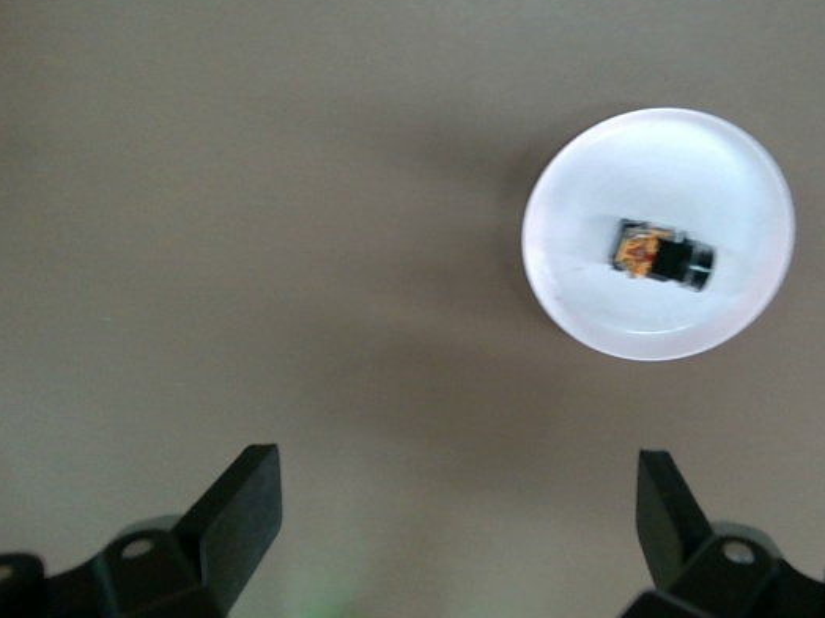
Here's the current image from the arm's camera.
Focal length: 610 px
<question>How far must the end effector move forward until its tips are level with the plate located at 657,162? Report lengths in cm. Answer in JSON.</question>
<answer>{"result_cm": 27.1}</answer>
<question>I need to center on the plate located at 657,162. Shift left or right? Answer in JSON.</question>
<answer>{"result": "right"}</answer>
